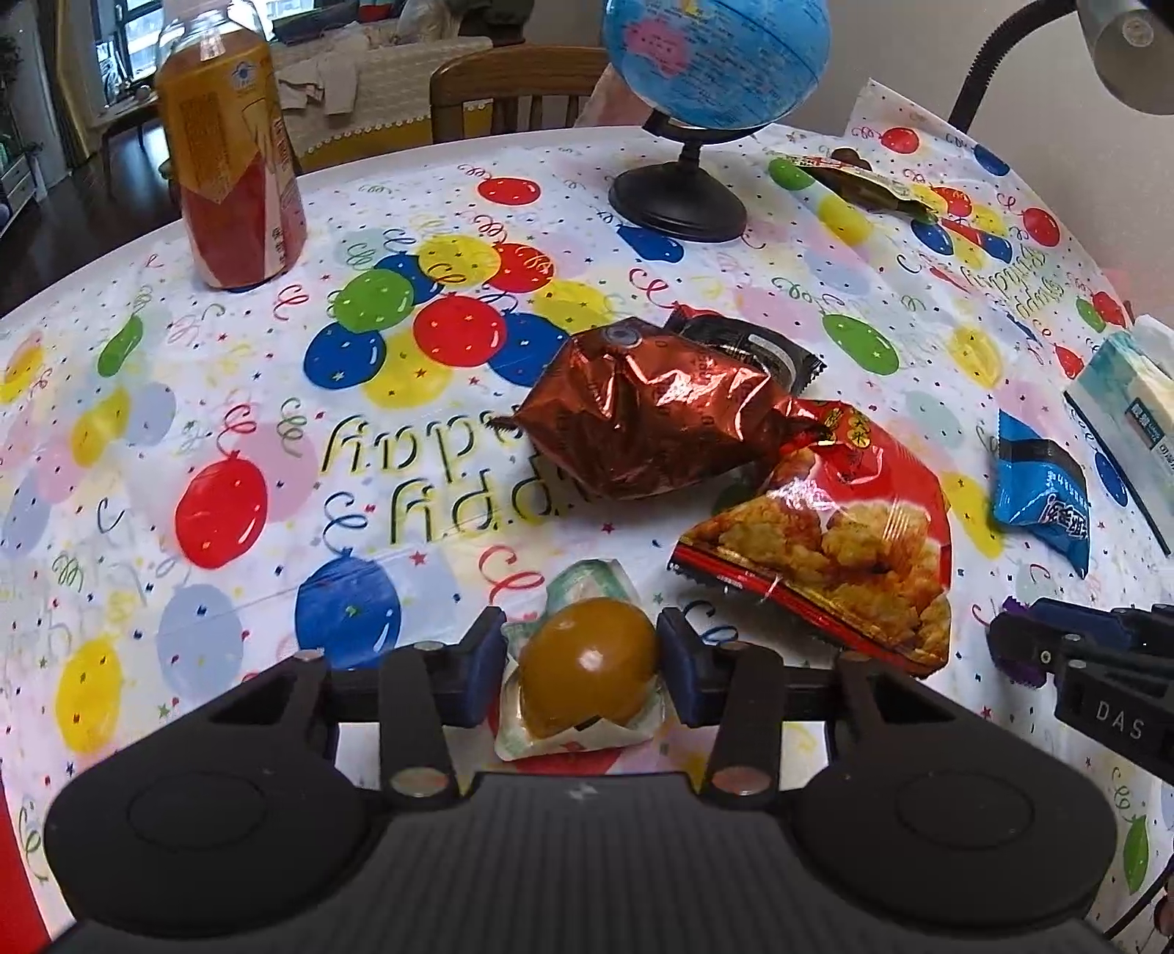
breadth of the round brown snack at [588, 664]	0.036 m
distance the dark brown wrapper at [637, 409] to the round brown snack at [588, 664]	0.075 m
greater camera distance (the dark brown wrapper at [637, 409], the round brown snack at [588, 664])	The dark brown wrapper
